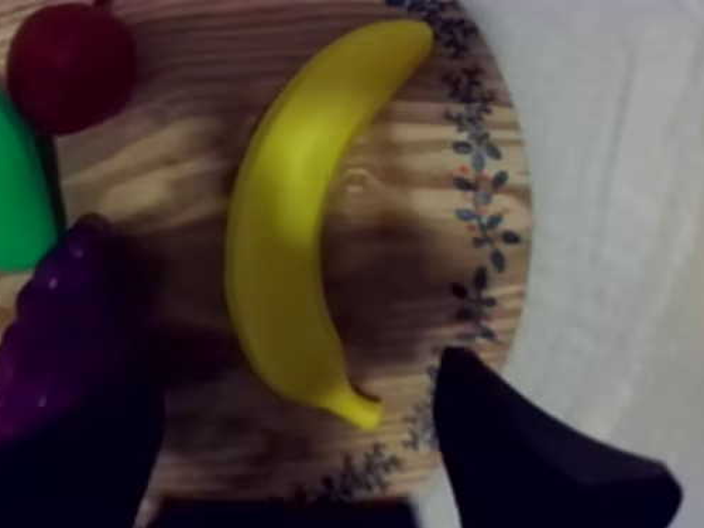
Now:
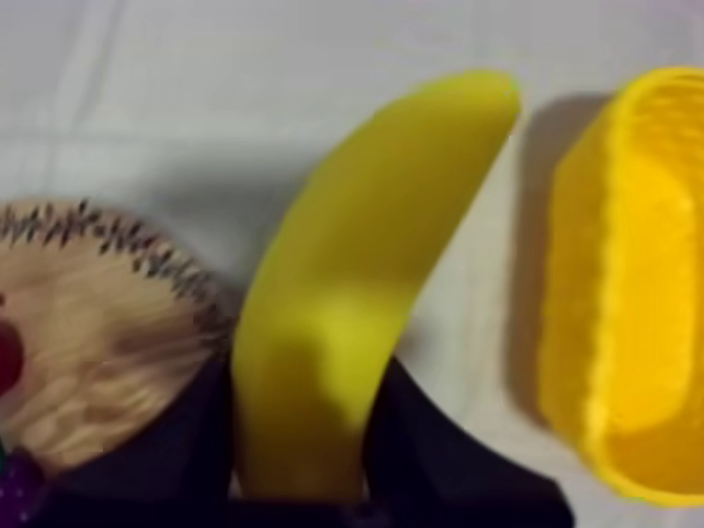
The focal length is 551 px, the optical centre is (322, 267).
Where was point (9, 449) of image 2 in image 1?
[73, 218]
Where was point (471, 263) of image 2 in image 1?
out of view
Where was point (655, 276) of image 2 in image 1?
out of view
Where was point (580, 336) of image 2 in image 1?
out of view
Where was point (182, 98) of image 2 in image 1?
out of view
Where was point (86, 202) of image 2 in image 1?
out of view
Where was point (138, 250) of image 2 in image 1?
out of view
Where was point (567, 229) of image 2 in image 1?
out of view
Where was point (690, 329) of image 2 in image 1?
out of view
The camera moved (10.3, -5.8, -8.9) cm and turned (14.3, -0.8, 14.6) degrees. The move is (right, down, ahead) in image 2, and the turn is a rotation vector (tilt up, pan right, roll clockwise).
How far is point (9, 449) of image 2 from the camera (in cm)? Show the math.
Same point in image 1: (73, 218)
Lens distortion: too large to triangulate
Depth by eye: about 28.6 cm
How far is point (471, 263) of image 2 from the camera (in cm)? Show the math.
Same point in image 1: out of view, so can't triangulate
Depth by eye: about 31.4 cm
